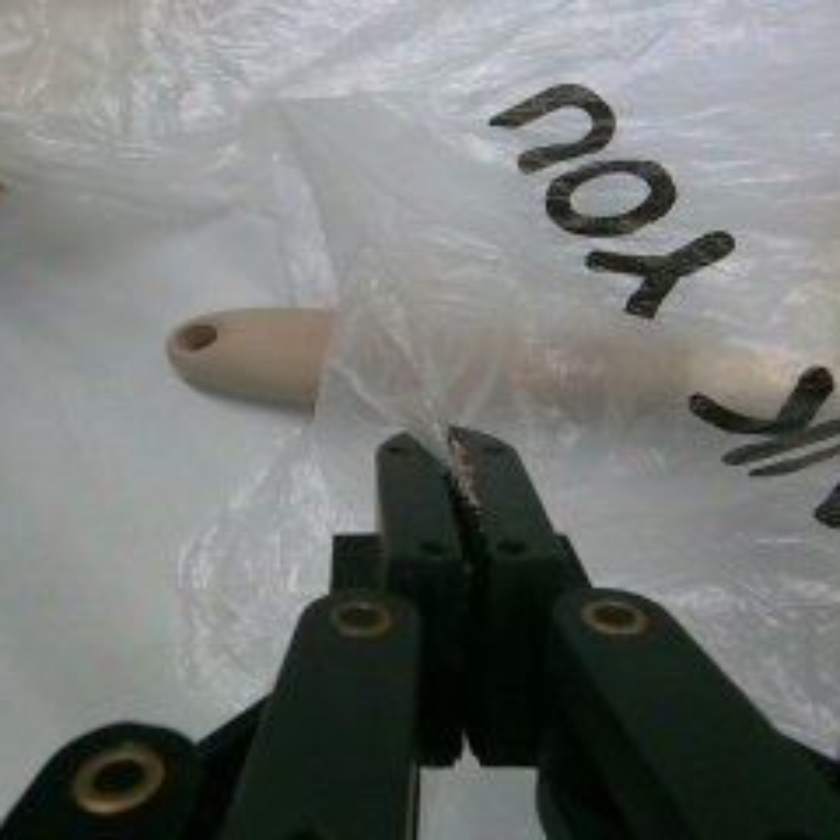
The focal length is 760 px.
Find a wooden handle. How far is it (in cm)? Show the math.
Location: (243, 351)
Edge pixels: (241, 394), (253, 308)
Size in pixels = √((253 - 241)² + (394 - 308)²) = 87 px
Real size ≈ 2.3 cm
Distance from the camera = focal length · real size / size in pixels = 760 · 2.3 / 87 = 20.1 cm
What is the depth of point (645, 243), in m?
0.172
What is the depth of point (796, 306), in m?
0.156
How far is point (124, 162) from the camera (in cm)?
24.8
